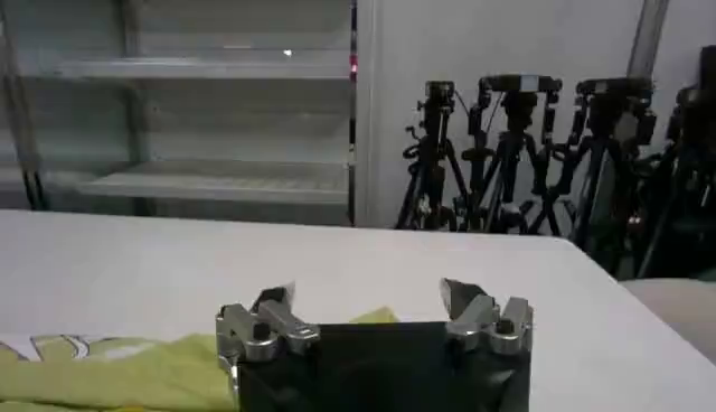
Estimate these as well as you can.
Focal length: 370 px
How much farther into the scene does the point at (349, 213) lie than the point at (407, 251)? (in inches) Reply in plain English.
The difference in camera distance, the point at (349, 213) minus the point at (407, 251), is 17.7 in.
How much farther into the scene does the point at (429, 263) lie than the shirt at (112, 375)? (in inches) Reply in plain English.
The difference in camera distance, the point at (429, 263) minus the shirt at (112, 375), is 8.8 in.
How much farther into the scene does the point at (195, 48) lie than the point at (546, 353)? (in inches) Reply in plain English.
The difference in camera distance, the point at (195, 48) minus the point at (546, 353), is 41.6 in.
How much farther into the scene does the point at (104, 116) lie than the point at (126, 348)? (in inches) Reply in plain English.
The difference in camera distance, the point at (104, 116) minus the point at (126, 348), is 39.3 in.
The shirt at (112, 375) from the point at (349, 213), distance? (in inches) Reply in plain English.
The distance separating the shirt at (112, 375) and the point at (349, 213) is roughly 29.3 in.
